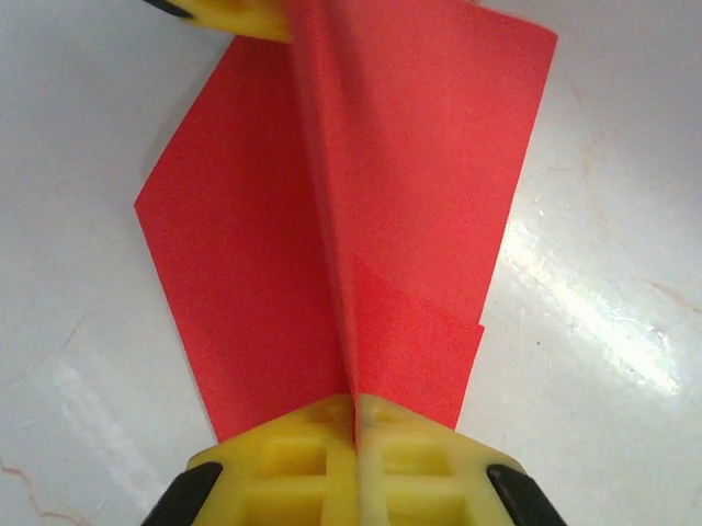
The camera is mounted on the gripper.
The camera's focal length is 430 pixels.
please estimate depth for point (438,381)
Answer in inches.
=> It's roughly 4.2 in from the lens.
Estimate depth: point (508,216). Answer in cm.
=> Close to 12.1 cm.
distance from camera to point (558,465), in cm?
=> The depth is 10.2 cm.
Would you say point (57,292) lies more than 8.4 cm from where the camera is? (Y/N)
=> Y
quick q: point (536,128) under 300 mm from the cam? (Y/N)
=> Y
